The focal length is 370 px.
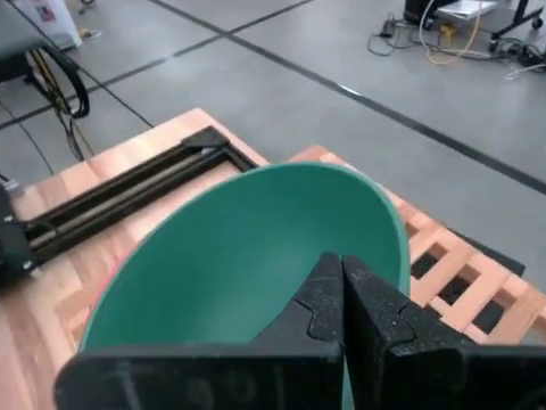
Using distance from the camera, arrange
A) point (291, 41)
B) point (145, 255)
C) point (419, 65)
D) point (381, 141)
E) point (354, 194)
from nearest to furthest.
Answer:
point (354, 194)
point (145, 255)
point (381, 141)
point (419, 65)
point (291, 41)

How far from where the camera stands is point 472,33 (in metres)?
2.342

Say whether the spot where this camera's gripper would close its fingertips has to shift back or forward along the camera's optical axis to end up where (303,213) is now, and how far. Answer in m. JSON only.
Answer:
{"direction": "forward", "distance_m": 0.102}

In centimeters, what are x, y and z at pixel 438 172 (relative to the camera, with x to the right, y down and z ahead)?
(79.3, -15.5, 169.8)

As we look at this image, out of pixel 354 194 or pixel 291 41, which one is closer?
pixel 354 194

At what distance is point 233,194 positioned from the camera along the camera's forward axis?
0.220 m

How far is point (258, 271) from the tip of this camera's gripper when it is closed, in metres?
0.121

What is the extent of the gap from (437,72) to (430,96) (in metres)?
0.288

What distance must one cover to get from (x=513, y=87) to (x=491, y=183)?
0.896m

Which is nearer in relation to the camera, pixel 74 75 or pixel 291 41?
pixel 74 75

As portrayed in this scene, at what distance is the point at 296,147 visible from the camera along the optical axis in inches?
76.77

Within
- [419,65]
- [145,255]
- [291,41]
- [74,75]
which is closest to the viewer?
[145,255]

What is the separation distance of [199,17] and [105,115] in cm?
146.5

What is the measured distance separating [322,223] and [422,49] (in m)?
2.743

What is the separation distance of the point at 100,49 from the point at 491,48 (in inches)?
114.26

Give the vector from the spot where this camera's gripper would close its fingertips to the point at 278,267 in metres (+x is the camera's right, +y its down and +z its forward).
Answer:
(-0.017, 0.018, 0.112)

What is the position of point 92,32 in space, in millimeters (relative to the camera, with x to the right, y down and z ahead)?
(-1513, -1455, 3235)

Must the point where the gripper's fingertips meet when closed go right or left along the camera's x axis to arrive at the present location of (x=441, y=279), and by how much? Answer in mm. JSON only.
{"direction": "right", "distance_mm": 98}

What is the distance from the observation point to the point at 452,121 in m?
1.939

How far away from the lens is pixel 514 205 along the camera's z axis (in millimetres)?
1508

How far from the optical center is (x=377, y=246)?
0.164 meters

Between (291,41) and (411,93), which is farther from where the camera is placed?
(291,41)

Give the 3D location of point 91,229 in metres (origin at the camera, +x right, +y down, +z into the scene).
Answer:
(-0.256, 0.035, 0.546)

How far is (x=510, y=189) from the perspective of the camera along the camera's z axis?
1.569 meters

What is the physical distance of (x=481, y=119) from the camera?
6.308 feet

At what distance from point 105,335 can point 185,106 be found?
7.564 feet

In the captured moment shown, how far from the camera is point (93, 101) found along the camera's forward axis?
8.180 ft
